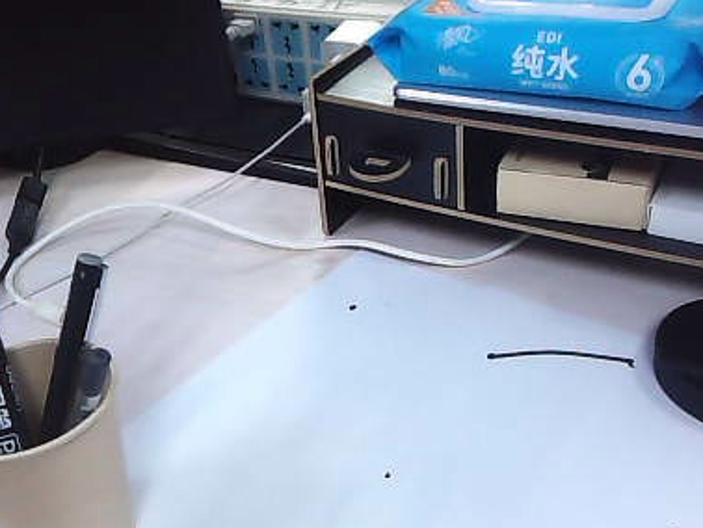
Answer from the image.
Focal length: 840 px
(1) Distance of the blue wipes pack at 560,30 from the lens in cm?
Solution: 48.2 centimeters
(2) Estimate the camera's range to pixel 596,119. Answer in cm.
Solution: 48.0 centimeters
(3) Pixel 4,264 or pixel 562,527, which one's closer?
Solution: Pixel 562,527
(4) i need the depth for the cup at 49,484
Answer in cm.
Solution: 33.6 centimeters
